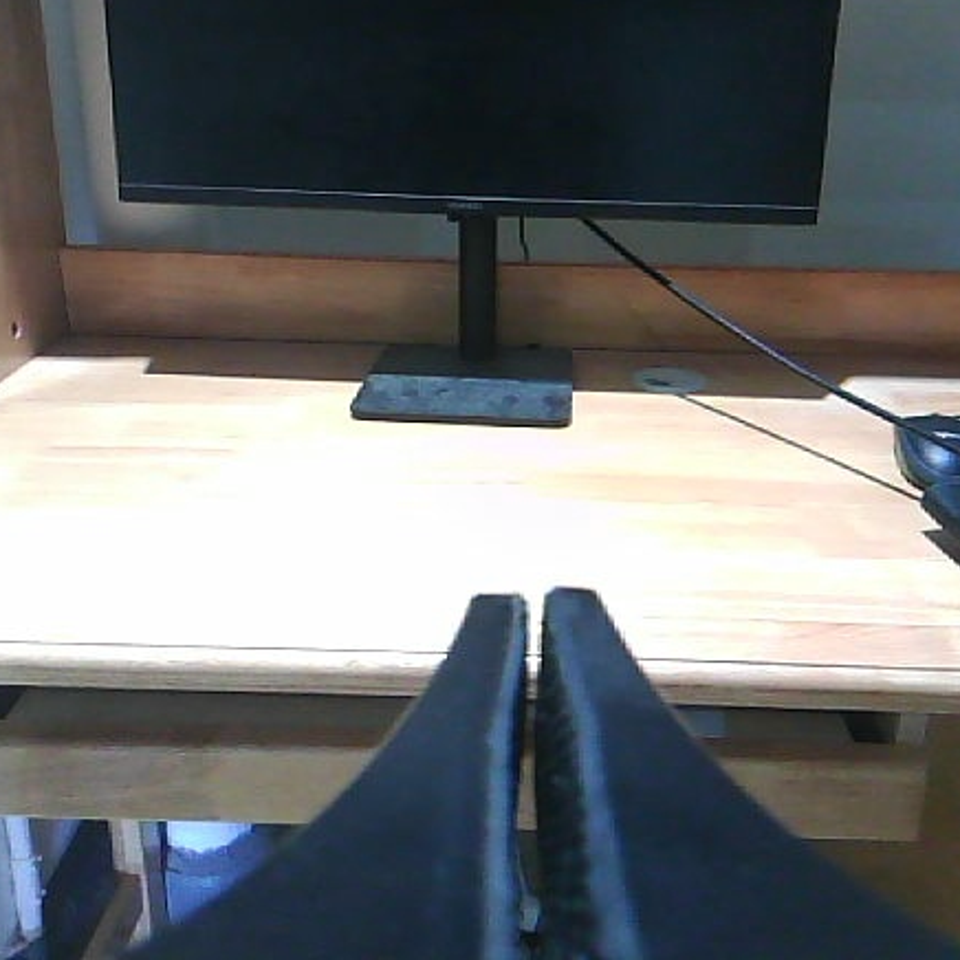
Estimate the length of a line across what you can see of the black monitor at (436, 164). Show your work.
Real size ≈ 52.5 cm
Opposite edges: (120, 164), (820, 164)
Apparent size = 820 - 120 = 700 px
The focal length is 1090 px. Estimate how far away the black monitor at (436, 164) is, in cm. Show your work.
Depth = focal length * real size / apparent size = 1090 * 52.5 / 700 = 81.8 cm
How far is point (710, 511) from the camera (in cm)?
69.9
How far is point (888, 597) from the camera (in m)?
0.606
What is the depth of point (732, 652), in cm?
55.0
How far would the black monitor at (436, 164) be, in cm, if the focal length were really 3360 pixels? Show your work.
Depth = focal length * real size / apparent size = 3360 * 52.5 / 700 = 252.0 cm
